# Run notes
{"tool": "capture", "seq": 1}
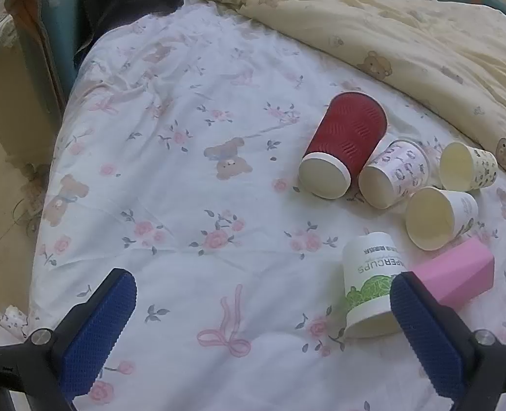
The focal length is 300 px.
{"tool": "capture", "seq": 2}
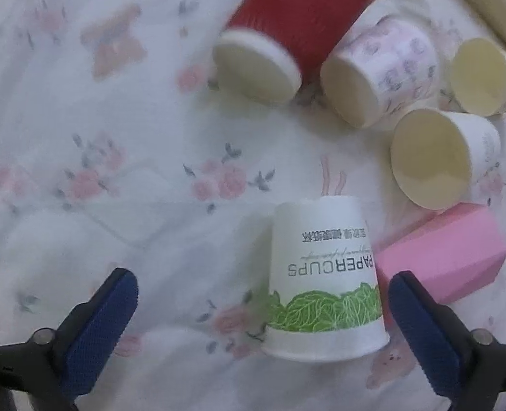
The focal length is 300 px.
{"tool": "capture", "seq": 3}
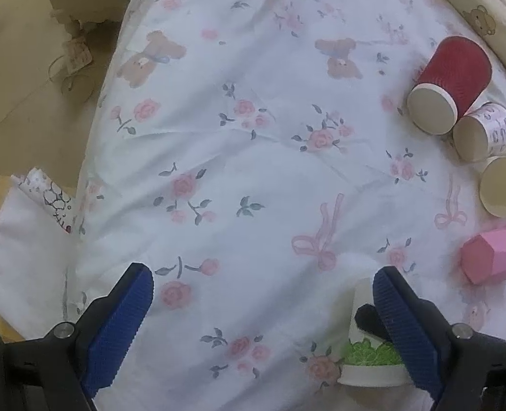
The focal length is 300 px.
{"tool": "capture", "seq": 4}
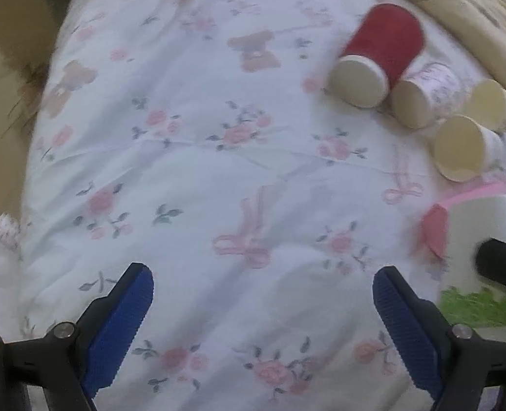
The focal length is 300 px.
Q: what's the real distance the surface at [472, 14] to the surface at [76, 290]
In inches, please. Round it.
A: They're about 25in apart.
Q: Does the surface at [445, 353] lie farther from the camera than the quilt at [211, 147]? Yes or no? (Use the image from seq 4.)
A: no
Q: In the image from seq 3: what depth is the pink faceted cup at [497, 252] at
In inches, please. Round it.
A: 8in, roughly.
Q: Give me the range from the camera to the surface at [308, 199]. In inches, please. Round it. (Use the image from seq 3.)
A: Around 10in.
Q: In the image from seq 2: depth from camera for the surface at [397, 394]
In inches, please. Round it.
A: The depth is 7in.
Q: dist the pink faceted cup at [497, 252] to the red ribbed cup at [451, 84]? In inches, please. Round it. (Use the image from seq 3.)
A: Approximately 7in.
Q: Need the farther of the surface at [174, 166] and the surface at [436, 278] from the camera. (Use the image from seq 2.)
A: My answer is the surface at [174, 166].
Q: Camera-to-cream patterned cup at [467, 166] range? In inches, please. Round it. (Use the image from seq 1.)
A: Around 12in.
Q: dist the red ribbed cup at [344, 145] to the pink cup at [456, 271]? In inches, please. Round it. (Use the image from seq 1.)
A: The distance is about 7in.
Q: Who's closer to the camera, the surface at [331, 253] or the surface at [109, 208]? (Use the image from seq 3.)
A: It looks like the surface at [109, 208] is nearer.
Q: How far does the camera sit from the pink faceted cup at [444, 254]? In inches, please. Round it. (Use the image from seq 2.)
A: Somewhere near 6in.
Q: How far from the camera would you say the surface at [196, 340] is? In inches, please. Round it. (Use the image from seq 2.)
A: Close to 7in.
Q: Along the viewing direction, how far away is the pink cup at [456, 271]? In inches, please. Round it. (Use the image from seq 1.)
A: Approximately 9in.
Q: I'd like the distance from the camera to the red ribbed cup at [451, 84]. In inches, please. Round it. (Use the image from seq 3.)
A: 10in from the camera.
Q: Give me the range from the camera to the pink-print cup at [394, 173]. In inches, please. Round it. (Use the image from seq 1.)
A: Maybe 12in.
